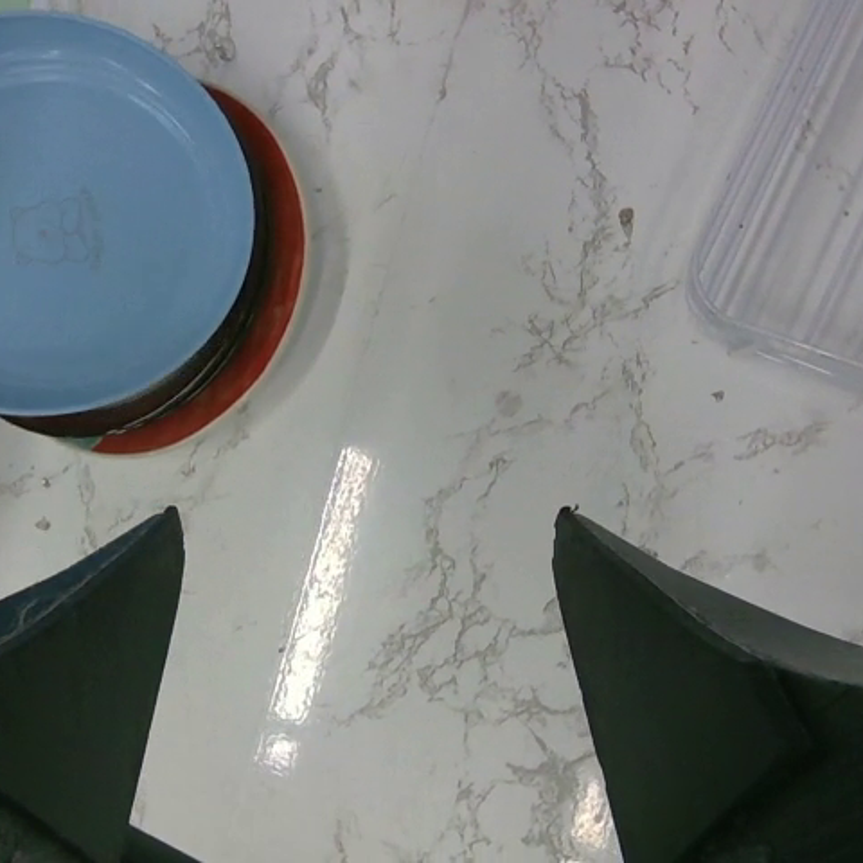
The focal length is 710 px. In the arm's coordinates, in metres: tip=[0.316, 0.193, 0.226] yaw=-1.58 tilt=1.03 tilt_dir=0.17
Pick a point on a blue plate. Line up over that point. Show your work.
Blue plate: at (33, 135)
Going straight down, the gripper lands at: (492, 531)
Gap right in the picture ≈ -0.217 m
Gap up in the picture ≈ 0.201 m
Picture right, in the arm's axes = (cos(yaw), sin(yaw)) = (cos(-1.58), sin(-1.58)) = (-0.009, -1.000)
Picture up, in the arm's axes = (-sin(yaw), cos(yaw)) = (1.000, -0.009)
Move = gap right × picture right + gap up × picture up = -0.217 × (-0.009, -1.000) + 0.201 × (1.000, -0.009) = (0.203, 0.215) m
Goal = tip + move = (0.316, 0.193) + (0.203, 0.215) = (0.519, 0.408) m
Distance to move = √(0.203² + 0.215²) = 0.296 m
Lined up before moving (within 0.02 m)? 0.296 ≥ 0.02, so no
